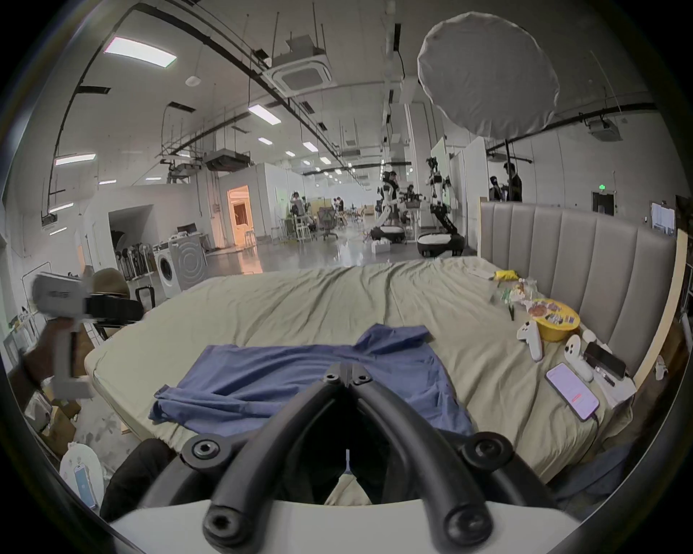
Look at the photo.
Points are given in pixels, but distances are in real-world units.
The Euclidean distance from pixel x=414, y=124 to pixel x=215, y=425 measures 23.1 ft.
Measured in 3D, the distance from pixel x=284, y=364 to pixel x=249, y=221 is 26.1 ft.
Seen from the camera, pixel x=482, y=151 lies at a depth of 6.5 ft.
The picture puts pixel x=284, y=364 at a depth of 1.5 ft.
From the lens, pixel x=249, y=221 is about 23.5 ft away.
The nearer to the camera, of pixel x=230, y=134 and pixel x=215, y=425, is pixel x=215, y=425.
